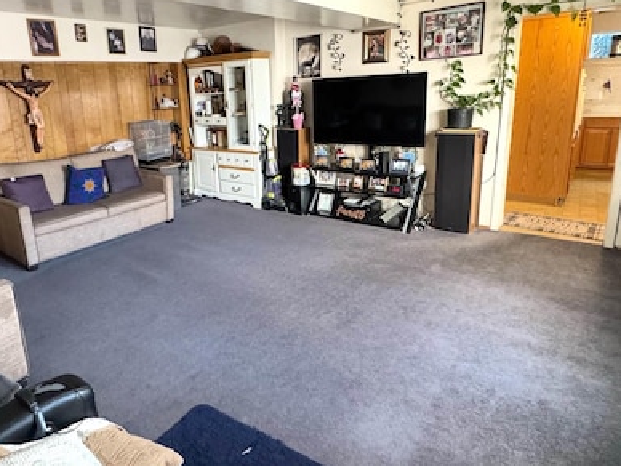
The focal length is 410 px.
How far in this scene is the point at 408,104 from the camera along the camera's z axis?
4.09 m

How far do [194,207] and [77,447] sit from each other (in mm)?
4215

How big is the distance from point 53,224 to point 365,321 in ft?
8.87

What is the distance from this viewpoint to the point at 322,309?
9.19 feet

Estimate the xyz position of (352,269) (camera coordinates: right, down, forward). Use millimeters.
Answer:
(293, 264, 3393)

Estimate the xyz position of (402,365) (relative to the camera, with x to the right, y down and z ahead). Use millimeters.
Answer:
(440, 664, 2323)

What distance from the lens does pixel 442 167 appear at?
4.10 meters

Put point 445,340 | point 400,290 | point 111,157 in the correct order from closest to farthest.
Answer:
point 445,340, point 400,290, point 111,157

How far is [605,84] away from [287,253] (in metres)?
5.95

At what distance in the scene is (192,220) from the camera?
178 inches

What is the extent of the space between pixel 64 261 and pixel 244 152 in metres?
2.42

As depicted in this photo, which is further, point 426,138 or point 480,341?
point 426,138

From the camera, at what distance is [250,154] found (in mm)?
4921

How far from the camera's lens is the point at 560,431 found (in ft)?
6.52

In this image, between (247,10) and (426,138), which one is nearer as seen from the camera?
(247,10)

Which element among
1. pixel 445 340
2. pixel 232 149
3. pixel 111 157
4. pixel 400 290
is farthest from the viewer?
pixel 232 149

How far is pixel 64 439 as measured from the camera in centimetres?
101

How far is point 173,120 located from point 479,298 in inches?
165

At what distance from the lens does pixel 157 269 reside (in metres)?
3.28

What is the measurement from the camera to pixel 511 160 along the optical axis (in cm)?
537

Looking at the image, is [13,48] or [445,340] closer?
[445,340]

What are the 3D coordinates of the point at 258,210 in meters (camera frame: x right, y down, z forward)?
(-0.68, -0.30, 4.95)

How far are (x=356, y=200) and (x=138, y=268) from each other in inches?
94.1
